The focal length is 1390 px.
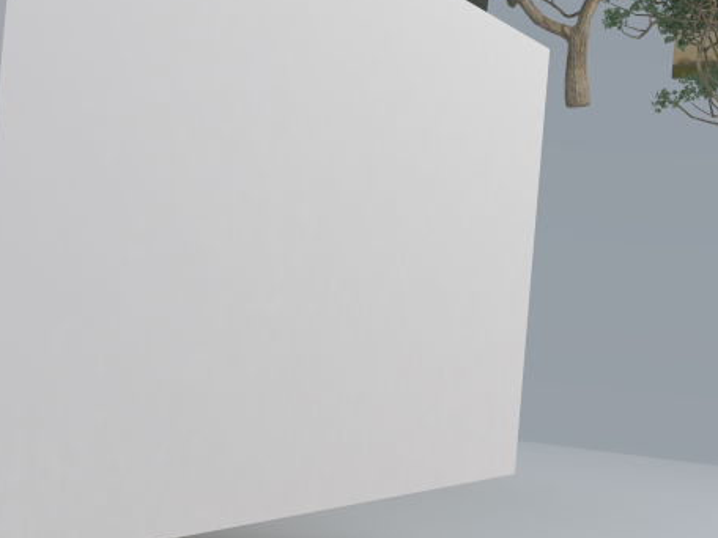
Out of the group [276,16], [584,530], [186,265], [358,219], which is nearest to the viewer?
[186,265]

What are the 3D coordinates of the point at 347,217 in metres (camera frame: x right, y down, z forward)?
(-0.05, -0.21, 5.77)

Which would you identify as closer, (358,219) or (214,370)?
(214,370)

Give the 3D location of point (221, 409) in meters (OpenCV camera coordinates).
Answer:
(-0.50, 0.51, 5.04)

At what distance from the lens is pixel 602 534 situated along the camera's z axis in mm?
9903

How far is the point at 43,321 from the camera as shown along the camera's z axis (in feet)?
13.7

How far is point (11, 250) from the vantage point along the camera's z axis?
404cm

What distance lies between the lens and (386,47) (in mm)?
5983

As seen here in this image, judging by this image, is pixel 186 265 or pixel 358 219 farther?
pixel 358 219

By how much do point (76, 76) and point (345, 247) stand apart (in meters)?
1.80

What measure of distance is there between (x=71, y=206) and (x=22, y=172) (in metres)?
0.24

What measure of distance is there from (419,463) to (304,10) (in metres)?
2.29

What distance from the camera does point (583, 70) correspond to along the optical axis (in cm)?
961

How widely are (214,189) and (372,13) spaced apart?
1348 millimetres

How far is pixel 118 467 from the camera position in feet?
14.9

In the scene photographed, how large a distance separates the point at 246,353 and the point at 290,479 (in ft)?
2.09

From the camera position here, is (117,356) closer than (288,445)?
Yes

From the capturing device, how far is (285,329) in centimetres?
540

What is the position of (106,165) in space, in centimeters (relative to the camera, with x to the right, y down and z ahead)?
(-79, -32, 439)

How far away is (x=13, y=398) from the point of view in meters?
4.09

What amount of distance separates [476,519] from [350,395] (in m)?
4.51

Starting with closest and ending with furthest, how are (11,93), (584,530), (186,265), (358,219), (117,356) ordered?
(11,93)
(117,356)
(186,265)
(358,219)
(584,530)

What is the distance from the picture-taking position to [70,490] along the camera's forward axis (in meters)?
4.34
